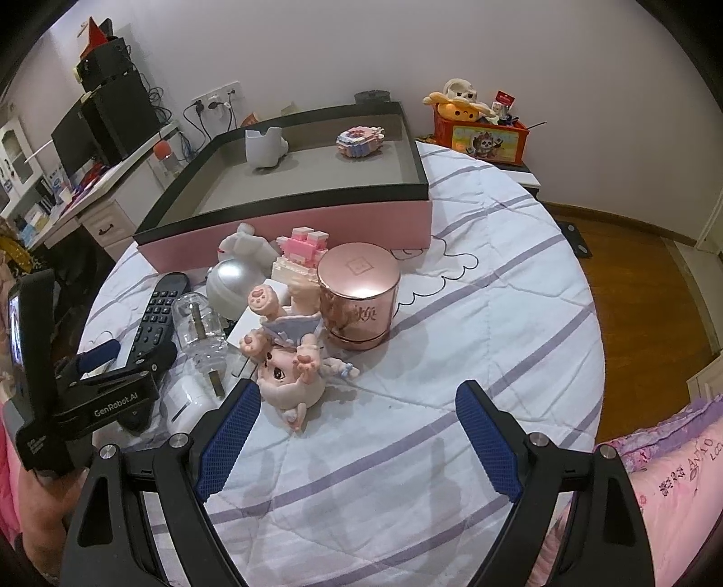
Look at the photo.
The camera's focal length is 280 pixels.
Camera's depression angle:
53°
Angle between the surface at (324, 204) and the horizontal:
75°
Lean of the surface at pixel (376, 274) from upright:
85°
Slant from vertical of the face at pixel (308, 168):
89°
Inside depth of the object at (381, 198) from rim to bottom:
0.054 m
